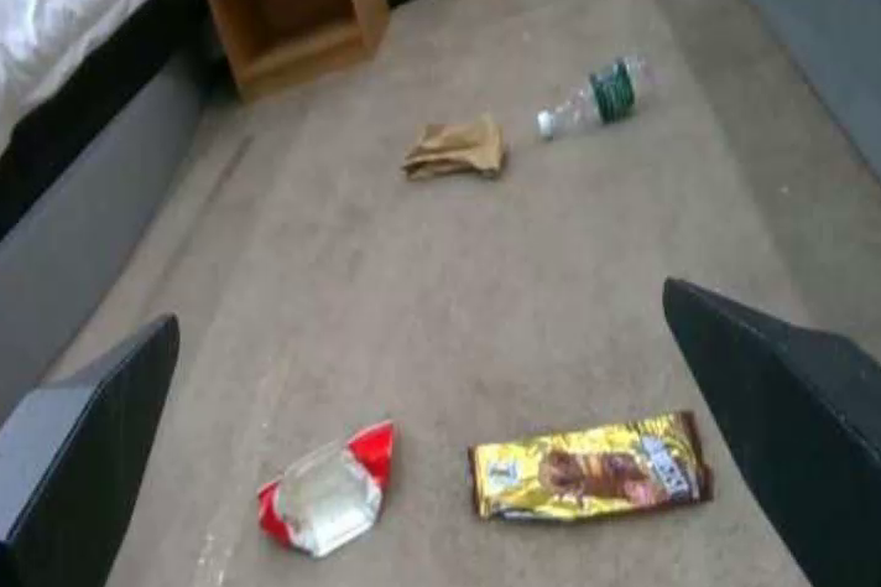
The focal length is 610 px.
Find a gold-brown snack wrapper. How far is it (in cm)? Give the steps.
Pixel: (629, 467)
Edges: (474, 490), (700, 455)
Size in pixels = √((700 - 474)² + (490 - 455)²) = 229 px
Physical size ≈ 19.8 cm
Distance from the camera = focal length · physical size / size in pixels = 610 · 19.8 / 229 = 52.7 cm
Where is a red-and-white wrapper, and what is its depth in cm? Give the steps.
Pixel: (327, 498)
Edges: (268, 532), (390, 463)
Size in pixels = √((390 - 268)² + (532 - 463)²) = 140 px
Physical size ≈ 13.8 cm
Distance from the camera = focal length · physical size / size in pixels = 610 · 13.8 / 140 = 60.1 cm
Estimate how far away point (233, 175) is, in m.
1.410
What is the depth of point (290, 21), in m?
1.892
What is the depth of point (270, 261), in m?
1.060
